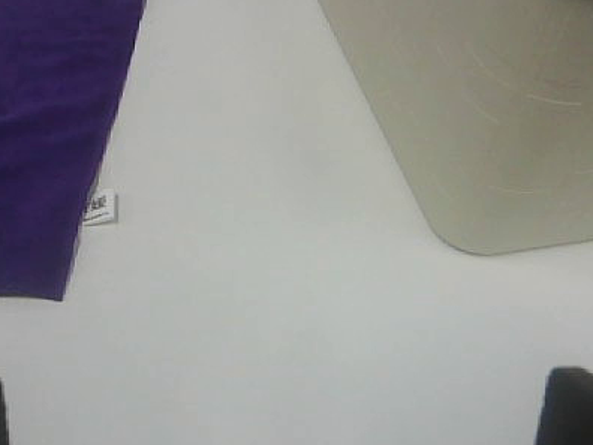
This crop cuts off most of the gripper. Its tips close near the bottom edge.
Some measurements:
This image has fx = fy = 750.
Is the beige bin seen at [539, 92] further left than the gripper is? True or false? False.
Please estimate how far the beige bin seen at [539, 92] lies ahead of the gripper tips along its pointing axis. 0.246 m.
